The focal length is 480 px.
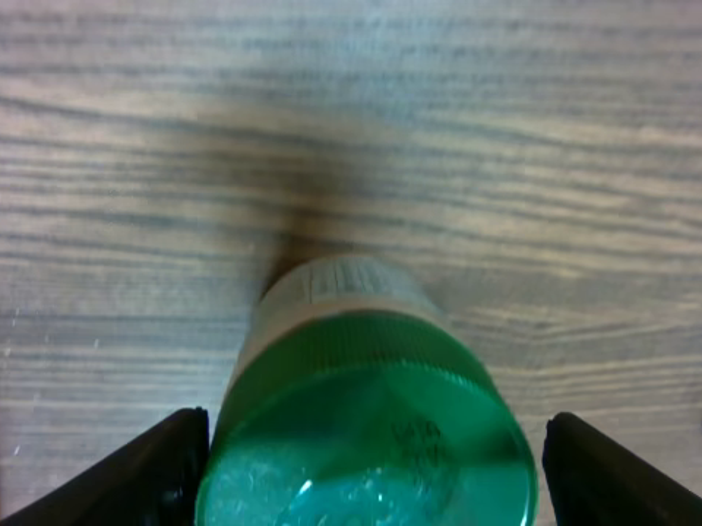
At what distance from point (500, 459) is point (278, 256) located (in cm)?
10.3

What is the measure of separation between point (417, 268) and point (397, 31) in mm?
77

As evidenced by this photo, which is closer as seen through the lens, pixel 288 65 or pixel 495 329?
pixel 288 65

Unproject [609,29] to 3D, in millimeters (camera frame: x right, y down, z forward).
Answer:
(85, -77, 150)

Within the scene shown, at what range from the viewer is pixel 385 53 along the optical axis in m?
0.15

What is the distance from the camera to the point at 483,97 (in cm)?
15.3

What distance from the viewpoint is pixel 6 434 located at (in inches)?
6.71

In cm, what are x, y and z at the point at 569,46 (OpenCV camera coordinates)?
(7.2, -7.2, 15.1)

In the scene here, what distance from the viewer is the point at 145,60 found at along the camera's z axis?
14.5 cm

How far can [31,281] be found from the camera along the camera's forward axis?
0.16 meters

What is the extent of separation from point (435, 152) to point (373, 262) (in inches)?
1.65

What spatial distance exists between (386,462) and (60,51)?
0.15 m

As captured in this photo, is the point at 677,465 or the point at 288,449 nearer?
the point at 288,449

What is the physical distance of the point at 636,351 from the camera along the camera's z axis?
0.590ft

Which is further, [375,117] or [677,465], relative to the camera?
[677,465]

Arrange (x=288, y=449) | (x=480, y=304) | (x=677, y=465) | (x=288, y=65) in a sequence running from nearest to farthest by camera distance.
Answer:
(x=288, y=449) < (x=288, y=65) < (x=480, y=304) < (x=677, y=465)

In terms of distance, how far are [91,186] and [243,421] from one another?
4.38 inches

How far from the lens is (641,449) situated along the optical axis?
19.2 centimetres

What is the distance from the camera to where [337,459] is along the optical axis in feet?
0.24

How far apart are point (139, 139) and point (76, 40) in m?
0.03

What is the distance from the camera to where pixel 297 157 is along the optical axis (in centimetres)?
15.4

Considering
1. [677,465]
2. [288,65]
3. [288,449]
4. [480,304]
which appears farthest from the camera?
[677,465]

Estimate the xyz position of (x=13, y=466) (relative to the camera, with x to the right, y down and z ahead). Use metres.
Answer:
(-0.118, 0.072, 0.173)
